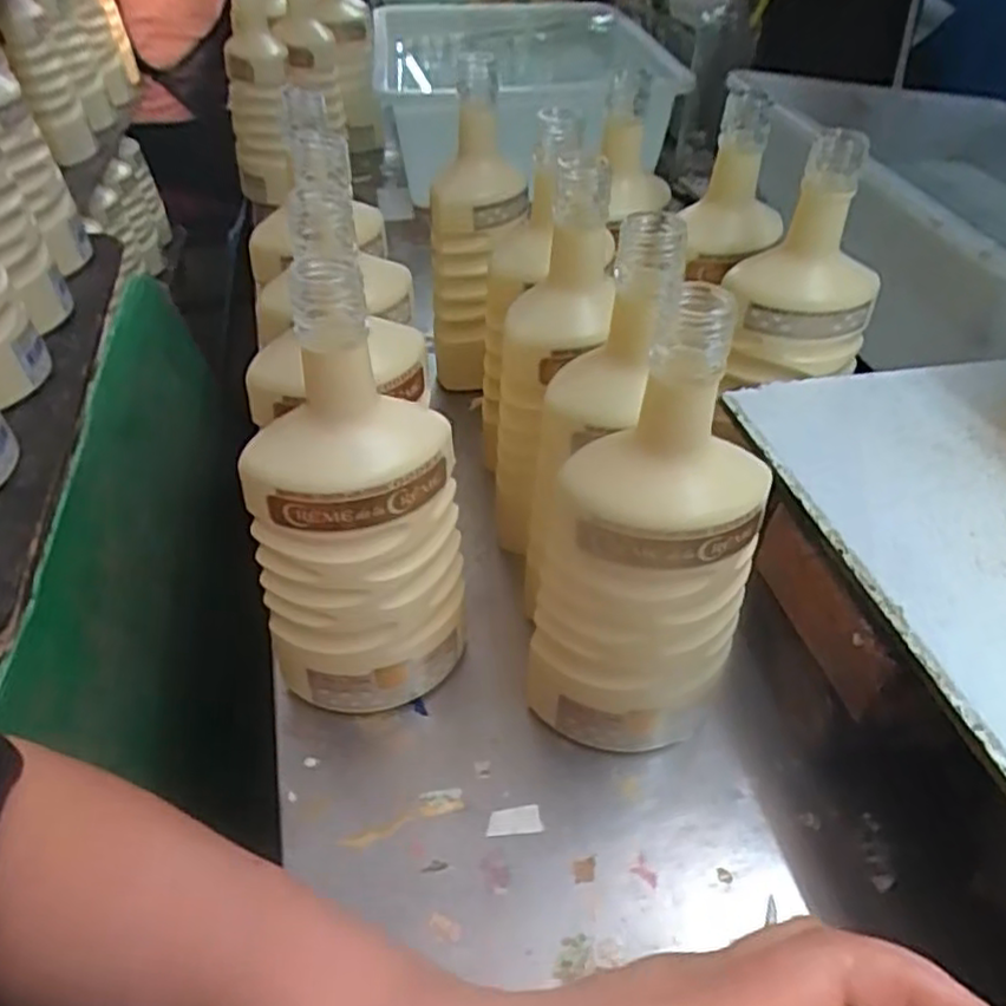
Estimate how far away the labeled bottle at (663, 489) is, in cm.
38.2
